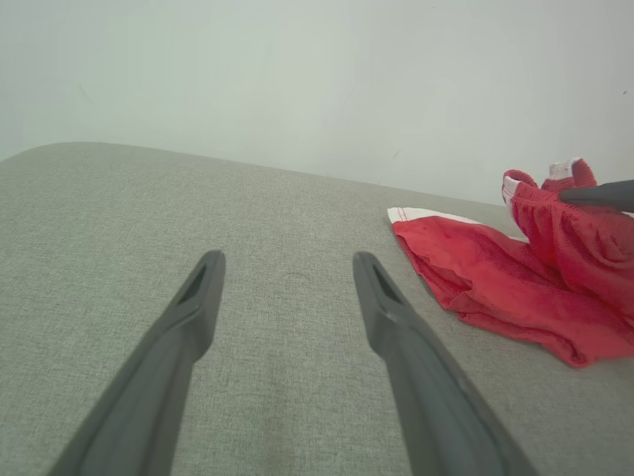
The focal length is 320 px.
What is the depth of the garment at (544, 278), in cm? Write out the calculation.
Physical size ≈ 16.9 cm
Edge pixels: (507, 172), (576, 367)
Apparent size = √((576 − 507)² + (367 − 172)²) = 207 px
Distance from the camera = focal length × physical size ÷ apparent size = 320 × 16.9 ÷ 207 = 26.1 cm
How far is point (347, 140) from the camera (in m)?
0.60
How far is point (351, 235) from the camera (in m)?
0.31
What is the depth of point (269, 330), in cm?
21.3
